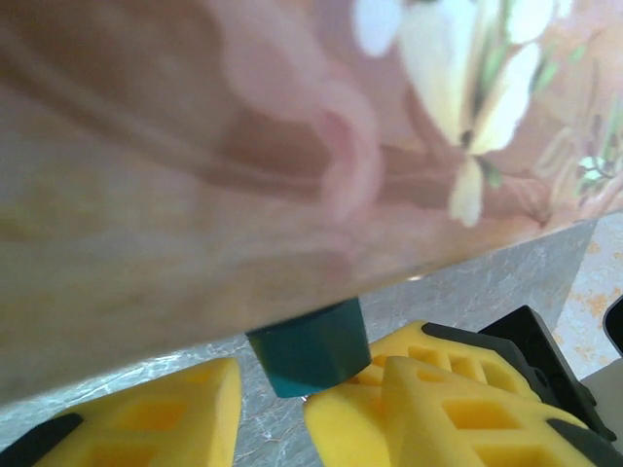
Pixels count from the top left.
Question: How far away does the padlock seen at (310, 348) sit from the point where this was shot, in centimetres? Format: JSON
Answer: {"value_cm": 7.9}

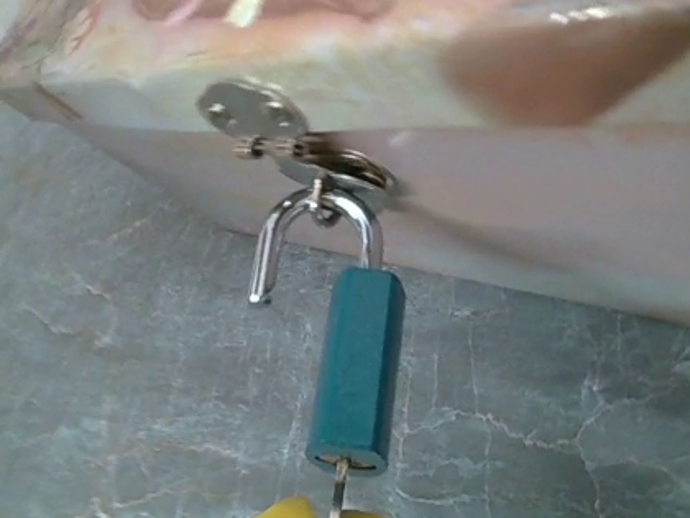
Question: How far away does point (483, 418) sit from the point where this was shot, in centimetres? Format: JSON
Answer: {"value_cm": 13.7}

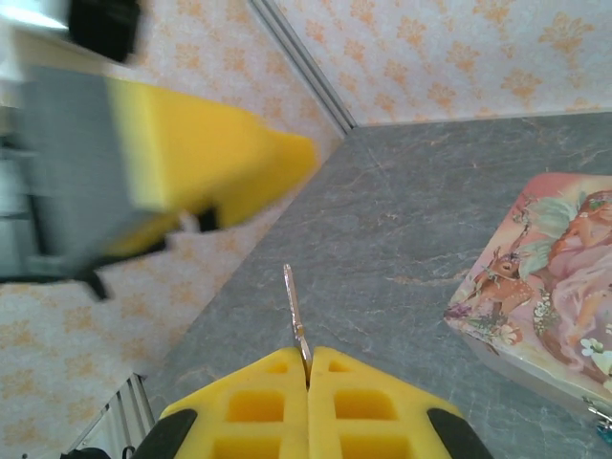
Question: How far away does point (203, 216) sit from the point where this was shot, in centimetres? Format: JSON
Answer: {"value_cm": 18.8}

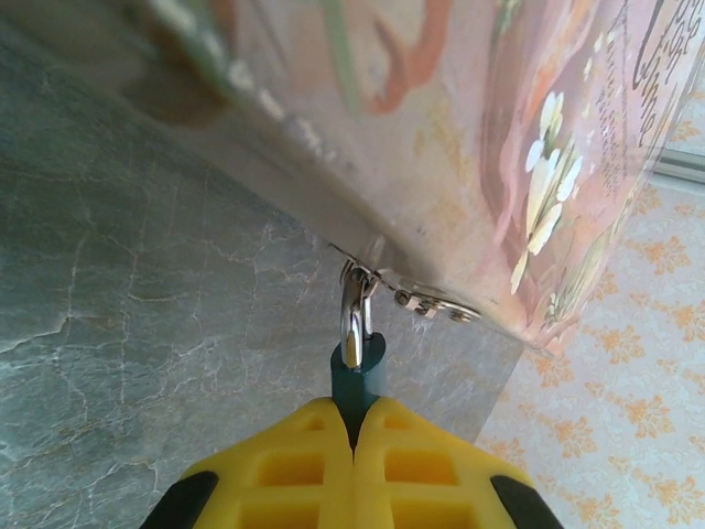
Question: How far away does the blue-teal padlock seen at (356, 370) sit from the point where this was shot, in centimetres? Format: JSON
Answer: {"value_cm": 9.2}

